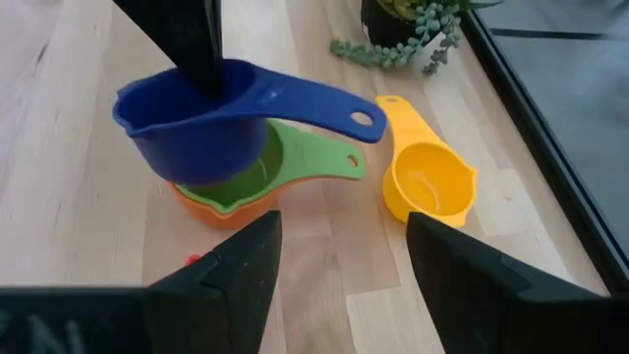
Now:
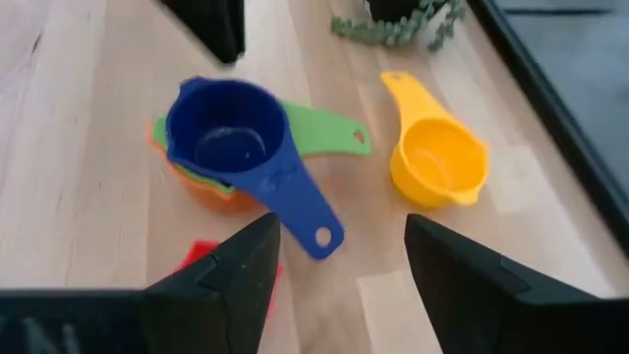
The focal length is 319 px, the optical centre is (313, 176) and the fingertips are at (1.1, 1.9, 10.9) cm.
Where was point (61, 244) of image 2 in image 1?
[59, 250]
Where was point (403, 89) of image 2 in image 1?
[397, 113]
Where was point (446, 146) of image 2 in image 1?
[437, 169]
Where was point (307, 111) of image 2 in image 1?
[303, 135]
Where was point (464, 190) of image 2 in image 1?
[452, 213]
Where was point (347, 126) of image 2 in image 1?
[341, 149]
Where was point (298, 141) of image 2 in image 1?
[293, 163]
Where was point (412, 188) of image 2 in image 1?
[403, 210]
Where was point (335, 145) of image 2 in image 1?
[329, 168]
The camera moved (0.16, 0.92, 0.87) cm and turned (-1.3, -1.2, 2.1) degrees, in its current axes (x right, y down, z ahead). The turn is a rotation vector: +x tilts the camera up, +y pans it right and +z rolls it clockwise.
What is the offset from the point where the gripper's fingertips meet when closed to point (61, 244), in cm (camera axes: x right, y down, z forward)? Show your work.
Same point in image 1: (59, 250)
Lens distortion: small
Without the rotation = (59, 250) rotated by (1.3, 1.2, -2.1) degrees = (74, 250)
Parallax in x = 74 − 61 = 13 px
Pixels from centre = 74 − 313 = -239 px
Depth = (focal length × move right − pixels from centre × move ahead) ÷ parallax = (319 × 0.16 − (-239) × 0.87) ÷ 13 = (51.04 − (-207.93)) ÷ 13 = 258.97 ÷ 13 = 19.9 cm
Right of the camera ≈ -16.0 cm
Down from the camera ≈ 4.3 cm
From the fingertips = (right, down, depth) − fingertips = (-16.0, 4.3, 19.9) − (1.1, 1.9, 10.9) = (-17.1, 2.4, 9.0) cm
Is that point where the fingertips would close? no
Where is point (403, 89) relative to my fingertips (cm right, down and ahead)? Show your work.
Same point in image 1: (397, 113)
Lens distortion: small
Without the rotation = (397, 113) rotated by (1.3, 1.2, -2.1) degrees = (402, 102)
Parallax in y = 102 − 89 = 13 px
Pixels from centre = 102 − 176 = -74 px
Depth = (focal length × move down − pixels from centre × move ahead) ÷ parallax = (319 × 0.92 − (-74) × 0.87) ÷ 13 = (293.48 − (-64.38)) ÷ 13 = 357.86 ÷ 13 = 27.5 cm
Right of the camera = (x − centre x) × depth ÷ focal length = (403 − 313) × 27.5 ÷ 319 = 7.8 cm
Down from the camera = (y − centre y) × depth ÷ focal length = (89 − 176) × 27.5 ÷ 319 = -7.5 cm
From the fingertips = (right, down, depth) − fingertips = (7.8, -7.5, 27.5) − (1.1, 1.9, 10.9) = (6.7, -9.4, 16.6) cm
Is that point where the fingertips would close? no
